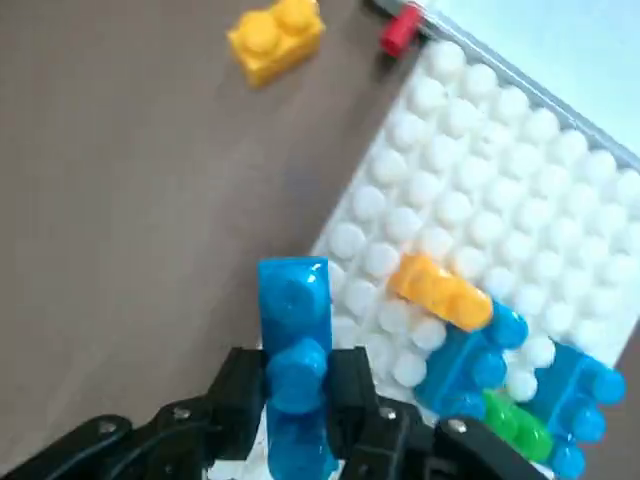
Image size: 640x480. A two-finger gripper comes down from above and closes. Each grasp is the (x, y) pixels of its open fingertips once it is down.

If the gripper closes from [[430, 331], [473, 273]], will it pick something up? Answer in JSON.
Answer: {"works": true}

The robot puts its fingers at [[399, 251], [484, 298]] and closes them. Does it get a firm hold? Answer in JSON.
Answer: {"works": false, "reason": "blocked"}

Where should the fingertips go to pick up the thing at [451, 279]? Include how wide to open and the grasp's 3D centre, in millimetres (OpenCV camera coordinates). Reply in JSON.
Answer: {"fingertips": [[417, 320], [453, 260]], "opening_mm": 53, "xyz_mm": [85, 35, 292]}

